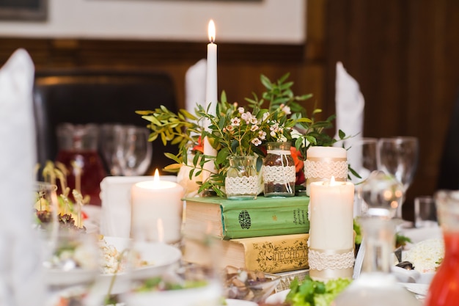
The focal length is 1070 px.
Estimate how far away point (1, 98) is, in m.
1.27
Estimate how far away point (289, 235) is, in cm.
161.1
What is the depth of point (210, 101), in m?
1.70
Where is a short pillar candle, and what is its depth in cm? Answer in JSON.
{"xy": [331, 230], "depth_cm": 151.1}
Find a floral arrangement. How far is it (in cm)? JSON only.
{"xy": [240, 132], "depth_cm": 161.7}
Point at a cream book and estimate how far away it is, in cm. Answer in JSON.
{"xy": [256, 252], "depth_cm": 155.7}
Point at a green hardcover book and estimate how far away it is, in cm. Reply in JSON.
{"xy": [246, 216], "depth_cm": 157.1}
